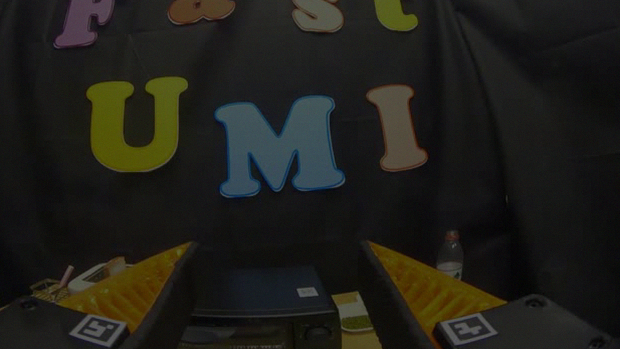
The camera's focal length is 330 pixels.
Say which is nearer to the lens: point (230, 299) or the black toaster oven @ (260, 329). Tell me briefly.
The black toaster oven @ (260, 329), by the look of it.
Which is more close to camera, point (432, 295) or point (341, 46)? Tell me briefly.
point (432, 295)
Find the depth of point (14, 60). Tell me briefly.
Somewhere near 0.76 m.
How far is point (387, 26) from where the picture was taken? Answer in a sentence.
I'd estimate 1.05 m.
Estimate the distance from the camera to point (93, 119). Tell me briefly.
0.82 m.
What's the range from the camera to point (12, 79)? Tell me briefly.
Looks like 0.75 m.
